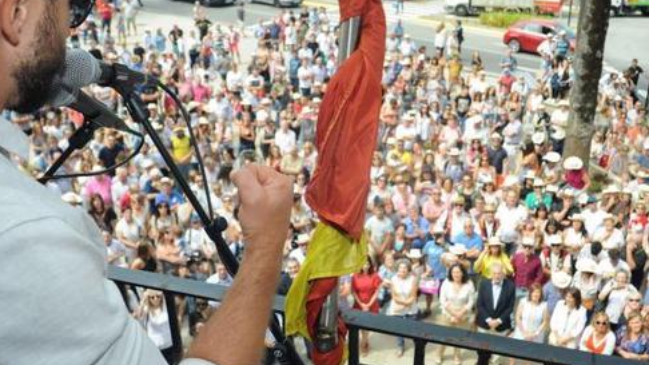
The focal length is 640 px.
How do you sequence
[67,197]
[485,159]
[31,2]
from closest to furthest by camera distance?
[31,2] → [67,197] → [485,159]

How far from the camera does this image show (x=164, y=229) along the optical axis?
772 cm

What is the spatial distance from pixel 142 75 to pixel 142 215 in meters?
6.57

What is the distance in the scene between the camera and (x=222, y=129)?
1113 centimetres

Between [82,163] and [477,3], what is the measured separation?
20690 millimetres

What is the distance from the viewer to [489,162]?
31.9 ft

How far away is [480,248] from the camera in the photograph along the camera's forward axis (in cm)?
726

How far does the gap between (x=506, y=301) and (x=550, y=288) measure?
466 mm

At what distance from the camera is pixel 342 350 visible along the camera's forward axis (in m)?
1.75

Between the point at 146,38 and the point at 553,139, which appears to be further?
the point at 146,38

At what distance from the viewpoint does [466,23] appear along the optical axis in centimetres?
2592

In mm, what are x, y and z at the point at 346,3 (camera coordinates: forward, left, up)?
(1515, -55, 428)

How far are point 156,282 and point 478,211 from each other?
6.20 meters

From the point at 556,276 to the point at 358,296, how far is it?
6.53 feet

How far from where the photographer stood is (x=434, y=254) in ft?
23.5

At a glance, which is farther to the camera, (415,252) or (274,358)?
(415,252)

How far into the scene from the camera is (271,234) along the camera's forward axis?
4.26 ft

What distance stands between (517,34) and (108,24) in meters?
13.5

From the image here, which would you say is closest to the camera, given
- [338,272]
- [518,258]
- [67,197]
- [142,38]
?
[338,272]

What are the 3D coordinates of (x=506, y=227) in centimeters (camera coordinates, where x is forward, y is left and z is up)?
(746, -218, -54)

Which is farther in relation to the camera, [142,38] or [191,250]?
[142,38]

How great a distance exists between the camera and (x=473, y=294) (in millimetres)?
6503

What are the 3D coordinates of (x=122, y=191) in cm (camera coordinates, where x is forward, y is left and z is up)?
(915, 274, -12)
